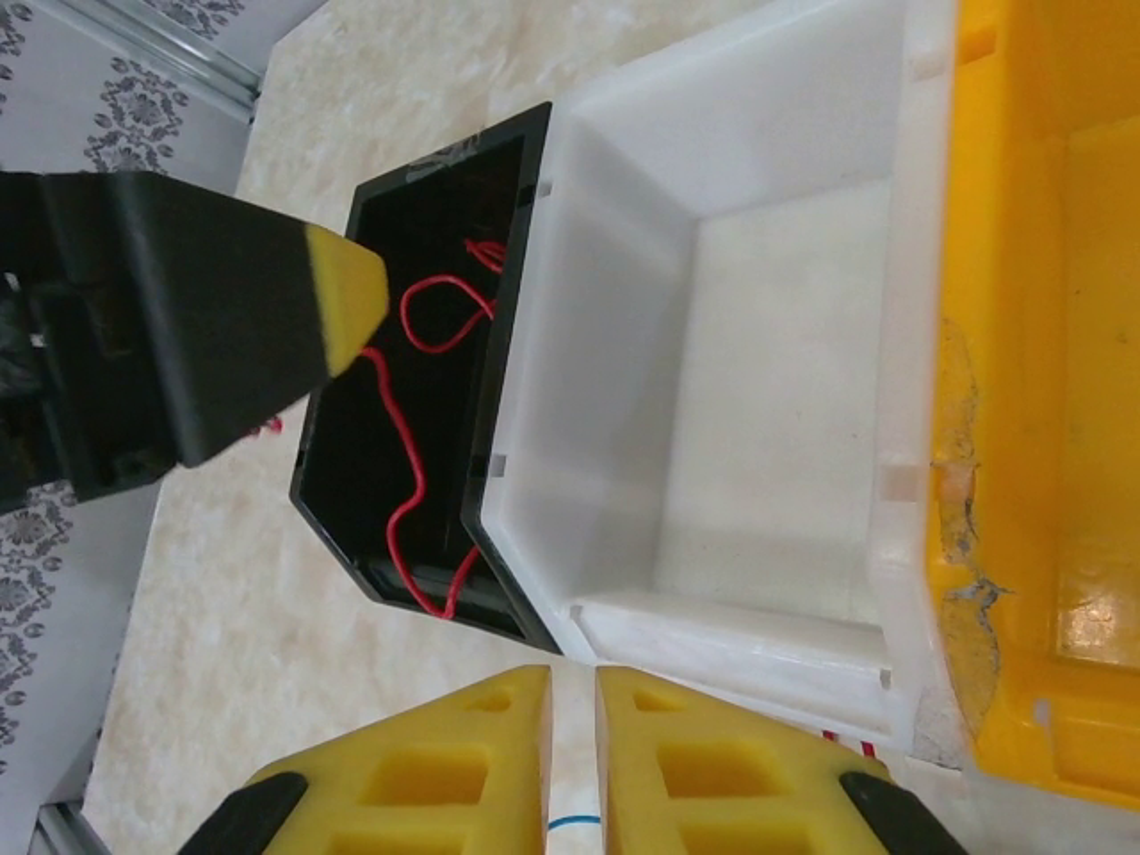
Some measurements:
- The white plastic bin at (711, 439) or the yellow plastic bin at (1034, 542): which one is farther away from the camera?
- The white plastic bin, I'd say.
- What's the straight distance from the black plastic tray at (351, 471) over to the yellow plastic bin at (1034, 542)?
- Looks like 24.5 cm.
